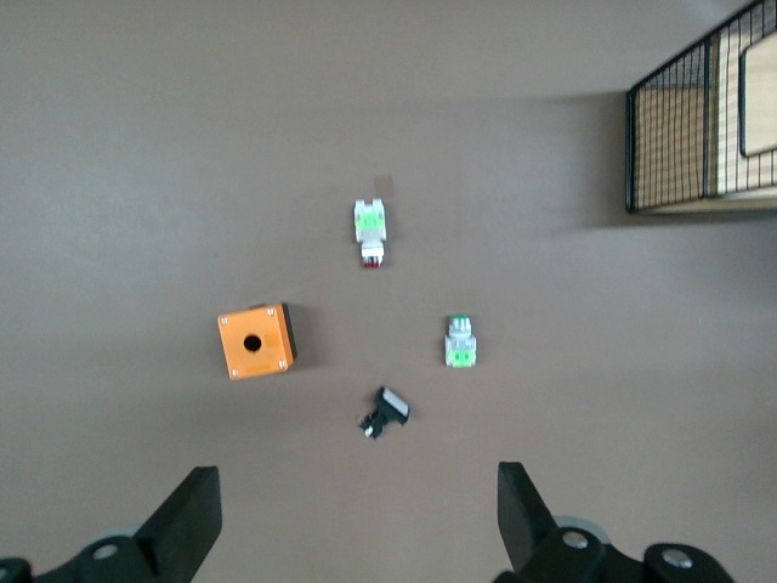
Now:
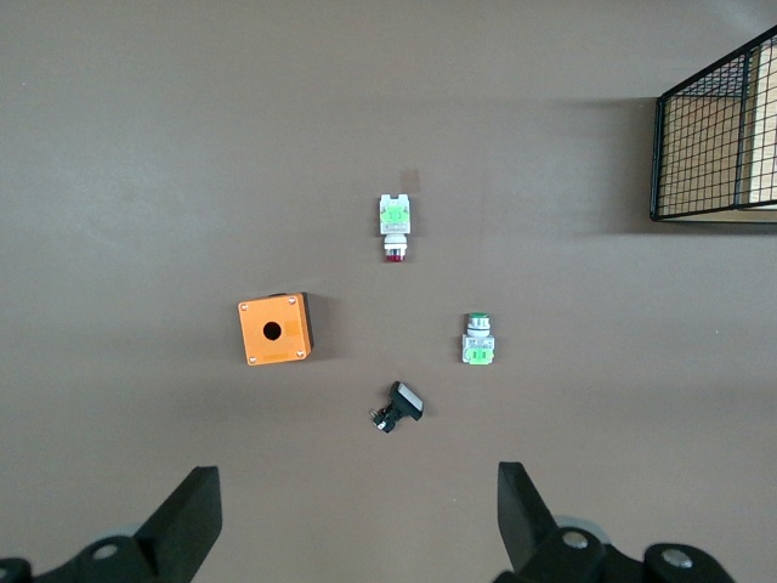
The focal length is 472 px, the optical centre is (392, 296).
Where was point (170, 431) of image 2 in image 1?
[158, 448]
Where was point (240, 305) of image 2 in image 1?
[220, 319]
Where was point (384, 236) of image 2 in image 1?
[360, 243]
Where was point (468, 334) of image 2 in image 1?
[449, 336]
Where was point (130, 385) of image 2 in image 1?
[116, 404]
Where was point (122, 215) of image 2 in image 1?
[98, 235]
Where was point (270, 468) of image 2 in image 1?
[259, 479]
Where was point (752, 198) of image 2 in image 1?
[719, 187]
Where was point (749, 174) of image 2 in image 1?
[716, 163]
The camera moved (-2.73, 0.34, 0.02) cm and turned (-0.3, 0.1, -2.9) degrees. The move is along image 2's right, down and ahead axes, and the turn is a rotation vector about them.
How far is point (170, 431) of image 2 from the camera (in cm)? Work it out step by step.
Same point in image 1: (158, 448)
Lens distortion: small
Corrected for the turn = (158, 448) rotated by (0.3, -0.1, 2.9) degrees = (150, 433)
Disparity in x = 150 - 170 = -20 px
Pixels from centre = 150 - 392 = -242 px
Depth = (focal length * move right - pixels from centre * move ahead) / disparity = (472 * (-2.73) - (-242) * 0.02) / (-20) = (-1288.56 - (-4.84)) / (-20) = -1283.72 / (-20) = 64.2 cm
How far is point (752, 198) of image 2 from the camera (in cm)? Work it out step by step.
Same point in image 1: (719, 187)
Lens distortion: small
Corrected for the turn = (719, 187) rotated by (0.3, -0.1, 2.9) degrees = (723, 201)
Disparity in x = 723 - 752 = -29 px
Pixels from centre = 723 - 392 = 331 px
Depth = (focal length * move right - pixels from centre * move ahead) / disparity = (472 * (-2.73) - 331 * 0.02) / (-29) = (-1288.56 - 6.62) / (-29) = -1295.18 / (-29) = 44.7 cm
